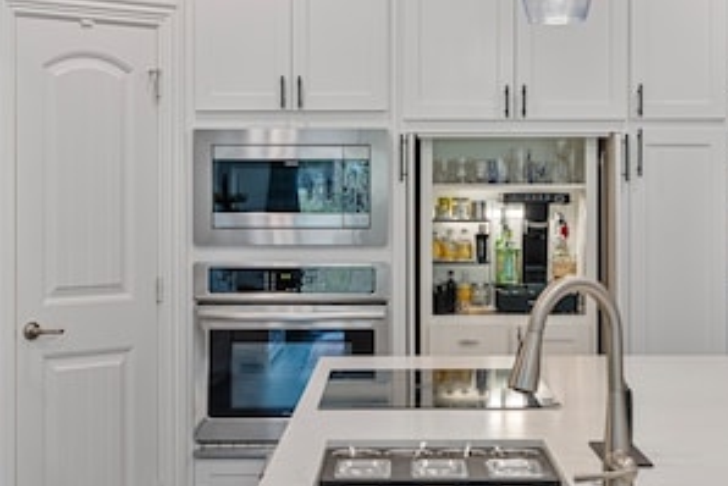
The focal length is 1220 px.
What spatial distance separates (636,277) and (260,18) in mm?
1731

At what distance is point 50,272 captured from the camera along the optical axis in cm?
417

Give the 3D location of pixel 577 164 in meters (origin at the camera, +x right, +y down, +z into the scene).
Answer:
(0.85, -0.31, 4.79)

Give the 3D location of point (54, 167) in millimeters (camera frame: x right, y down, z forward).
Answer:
(-1051, -259, 4186)

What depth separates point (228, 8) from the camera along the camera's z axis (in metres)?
4.58

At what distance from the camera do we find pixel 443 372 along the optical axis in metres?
3.25

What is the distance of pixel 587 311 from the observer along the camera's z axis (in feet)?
15.4

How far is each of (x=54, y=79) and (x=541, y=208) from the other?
1.91 metres

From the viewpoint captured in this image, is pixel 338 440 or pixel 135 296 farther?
pixel 135 296

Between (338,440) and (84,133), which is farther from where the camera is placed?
(84,133)

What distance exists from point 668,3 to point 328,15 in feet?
4.25

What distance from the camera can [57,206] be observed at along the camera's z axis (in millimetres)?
4193

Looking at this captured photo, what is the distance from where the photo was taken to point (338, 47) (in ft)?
15.1

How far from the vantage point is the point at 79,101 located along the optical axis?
4235 millimetres

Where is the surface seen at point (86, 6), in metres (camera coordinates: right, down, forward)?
(-0.96, -0.82, 4.24)

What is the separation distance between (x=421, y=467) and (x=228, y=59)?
272 centimetres

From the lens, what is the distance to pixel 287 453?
227 centimetres

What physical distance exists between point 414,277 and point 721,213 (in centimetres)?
120

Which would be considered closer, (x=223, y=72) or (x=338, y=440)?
(x=338, y=440)

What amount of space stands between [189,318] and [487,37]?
1.54 meters

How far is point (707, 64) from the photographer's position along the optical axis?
4583mm
